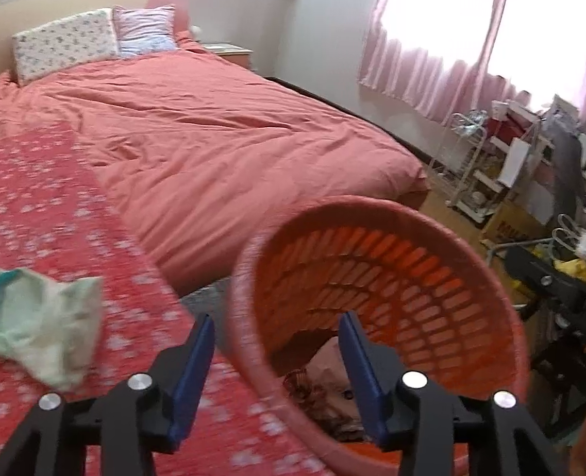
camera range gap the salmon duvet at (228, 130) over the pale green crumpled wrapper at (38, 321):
80 cm
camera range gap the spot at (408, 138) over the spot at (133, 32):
78 cm
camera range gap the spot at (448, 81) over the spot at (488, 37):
34 cm
